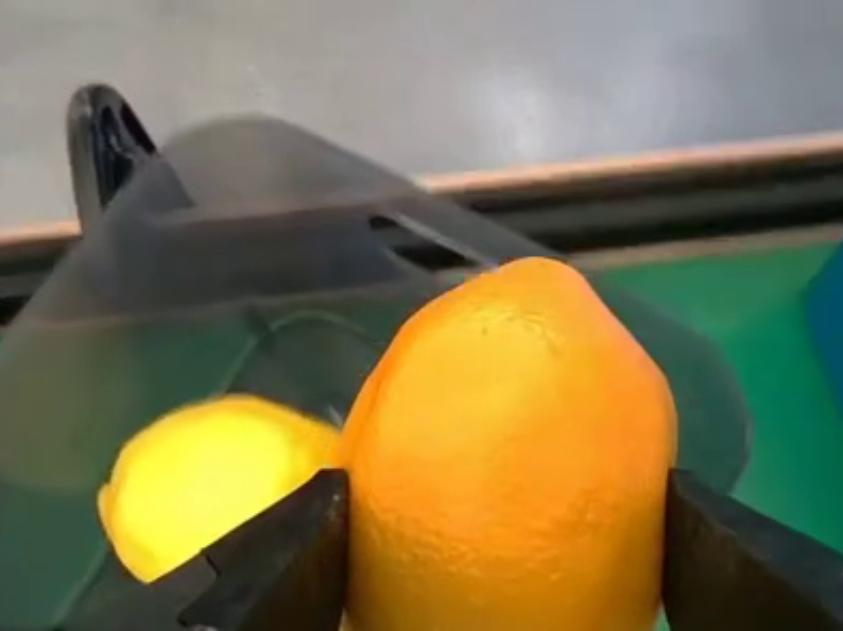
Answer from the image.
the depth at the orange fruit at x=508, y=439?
About 3.7 inches.

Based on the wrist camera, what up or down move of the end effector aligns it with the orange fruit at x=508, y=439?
Estimate: 0.7 inches up.

